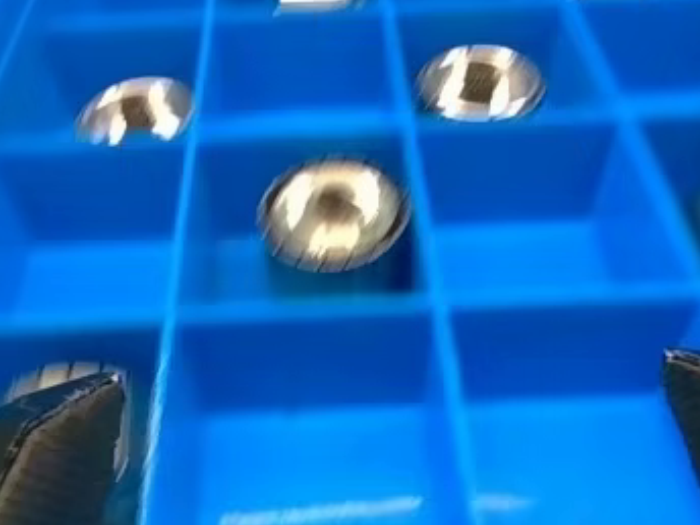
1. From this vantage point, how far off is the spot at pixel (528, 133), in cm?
The spot at pixel (528, 133) sits about 19.9 centimeters away.
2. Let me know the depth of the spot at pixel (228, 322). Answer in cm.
That's 16.0 centimeters.
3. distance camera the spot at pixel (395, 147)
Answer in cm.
Maybe 19.9 centimeters.
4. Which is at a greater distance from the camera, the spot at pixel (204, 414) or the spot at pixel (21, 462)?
The spot at pixel (204, 414) is the more distant one.
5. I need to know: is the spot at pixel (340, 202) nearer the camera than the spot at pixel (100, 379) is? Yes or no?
No.
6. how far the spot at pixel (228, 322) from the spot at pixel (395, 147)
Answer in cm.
Straight line: 6.6 centimeters.
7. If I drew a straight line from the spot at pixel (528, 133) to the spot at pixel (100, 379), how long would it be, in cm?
Somewhere around 13.4 centimeters.
